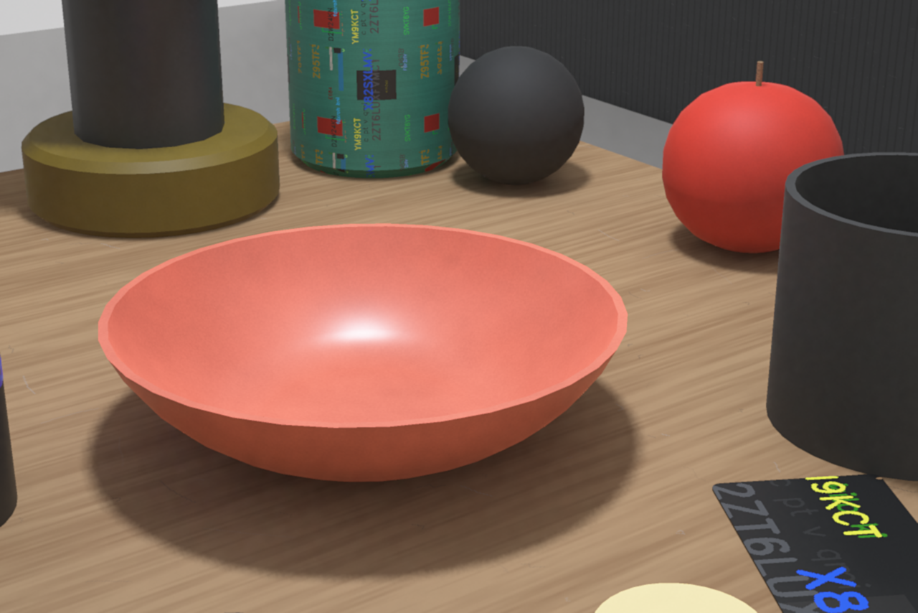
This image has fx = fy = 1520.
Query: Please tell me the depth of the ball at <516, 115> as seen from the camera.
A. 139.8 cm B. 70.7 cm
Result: B
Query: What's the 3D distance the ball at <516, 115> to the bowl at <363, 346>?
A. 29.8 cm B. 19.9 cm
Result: B
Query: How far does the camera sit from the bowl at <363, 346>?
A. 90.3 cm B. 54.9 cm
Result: B
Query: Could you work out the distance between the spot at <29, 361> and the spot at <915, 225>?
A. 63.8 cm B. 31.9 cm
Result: B
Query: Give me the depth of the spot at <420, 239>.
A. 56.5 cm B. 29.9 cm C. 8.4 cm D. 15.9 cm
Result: A
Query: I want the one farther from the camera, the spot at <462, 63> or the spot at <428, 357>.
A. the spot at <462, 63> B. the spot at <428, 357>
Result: A
